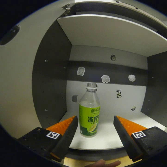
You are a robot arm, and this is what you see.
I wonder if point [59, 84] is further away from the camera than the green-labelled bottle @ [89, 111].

yep

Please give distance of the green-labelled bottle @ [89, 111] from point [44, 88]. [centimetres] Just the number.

14.1

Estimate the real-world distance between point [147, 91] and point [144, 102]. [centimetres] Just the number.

7.9

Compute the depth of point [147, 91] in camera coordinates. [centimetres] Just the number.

31.8

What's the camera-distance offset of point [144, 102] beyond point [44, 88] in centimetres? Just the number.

14.9

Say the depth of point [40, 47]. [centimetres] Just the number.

13.1

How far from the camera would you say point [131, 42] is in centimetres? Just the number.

23.5

